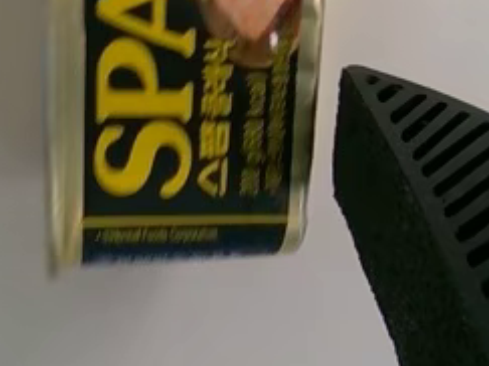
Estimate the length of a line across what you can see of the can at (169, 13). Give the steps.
True span: about 4.7 cm
Opposite edges: (49, 13), (320, 13)
Apparent span = 320 - 49 = 271 px
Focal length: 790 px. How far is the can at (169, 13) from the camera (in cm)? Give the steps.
Distance from the camera = focal length * true span / apparent span = 790 * 4.7 / 271 = 13.7 cm
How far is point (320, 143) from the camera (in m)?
0.20
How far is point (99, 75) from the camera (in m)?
0.14
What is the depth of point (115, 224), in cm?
14.3
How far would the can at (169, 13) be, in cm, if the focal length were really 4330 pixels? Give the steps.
Distance from the camera = focal length * true span / apparent span = 4330 * 4.7 / 271 = 75.1 cm
